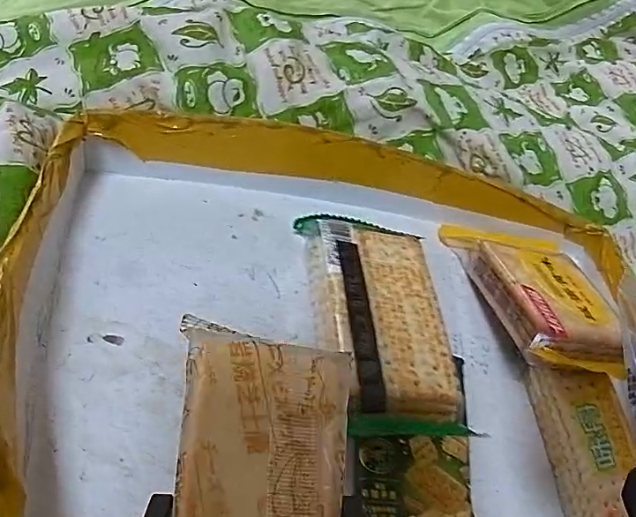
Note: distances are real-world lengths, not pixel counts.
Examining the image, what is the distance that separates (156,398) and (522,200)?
0.695ft

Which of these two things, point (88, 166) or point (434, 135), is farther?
point (434, 135)

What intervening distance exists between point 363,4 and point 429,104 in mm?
247

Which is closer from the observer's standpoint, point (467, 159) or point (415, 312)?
point (415, 312)

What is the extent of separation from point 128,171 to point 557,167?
257mm

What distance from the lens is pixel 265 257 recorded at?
9.25 inches

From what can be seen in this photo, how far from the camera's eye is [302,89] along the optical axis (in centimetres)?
28.0

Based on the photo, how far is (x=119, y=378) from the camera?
0.590 feet

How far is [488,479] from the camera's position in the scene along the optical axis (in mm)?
202

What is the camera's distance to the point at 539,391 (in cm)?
23.0

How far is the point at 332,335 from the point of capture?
0.193m

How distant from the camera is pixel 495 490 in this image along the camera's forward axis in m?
0.199

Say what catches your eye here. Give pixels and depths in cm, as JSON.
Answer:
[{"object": "tan biscuit pack", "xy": [261, 511], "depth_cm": 9.9}, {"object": "tray", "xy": [49, 255], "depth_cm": 19.0}, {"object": "green pack", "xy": [424, 493], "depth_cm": 18.1}, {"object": "yellow pack", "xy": [543, 299], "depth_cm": 22.5}]

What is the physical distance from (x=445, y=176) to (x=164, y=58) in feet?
0.512

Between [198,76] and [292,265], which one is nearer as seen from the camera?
[292,265]

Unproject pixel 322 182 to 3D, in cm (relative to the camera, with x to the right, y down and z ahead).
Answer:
(0.3, -3.7, 26.2)

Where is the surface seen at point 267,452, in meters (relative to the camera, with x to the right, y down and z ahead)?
(-0.010, 0.041, 0.108)

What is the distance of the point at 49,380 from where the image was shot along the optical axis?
168 mm
